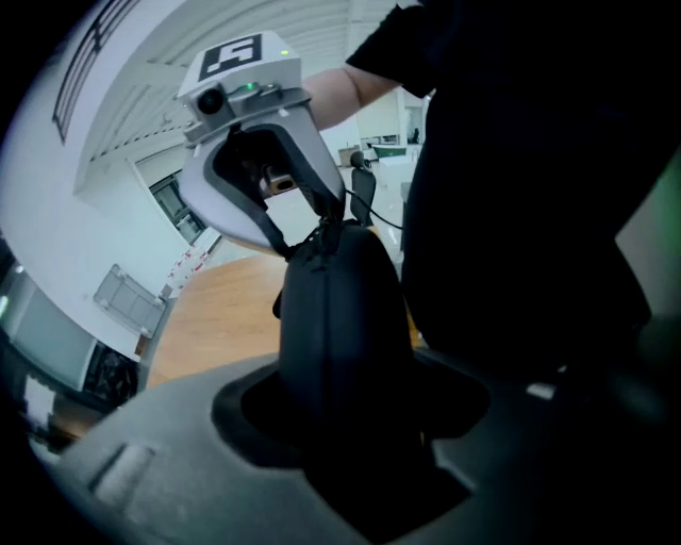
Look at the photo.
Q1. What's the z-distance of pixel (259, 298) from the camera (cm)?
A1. Looks like 45.1 centimeters.

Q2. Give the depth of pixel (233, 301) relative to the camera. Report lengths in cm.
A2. Close to 46.2 centimeters.

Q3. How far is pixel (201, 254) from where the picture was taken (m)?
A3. Estimated at 2.470 meters.

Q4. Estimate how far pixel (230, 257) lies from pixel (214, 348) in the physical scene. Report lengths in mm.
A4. Somewhere around 3090 millimeters.

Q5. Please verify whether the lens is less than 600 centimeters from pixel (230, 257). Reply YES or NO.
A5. YES.

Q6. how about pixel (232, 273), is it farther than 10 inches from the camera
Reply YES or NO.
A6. YES.

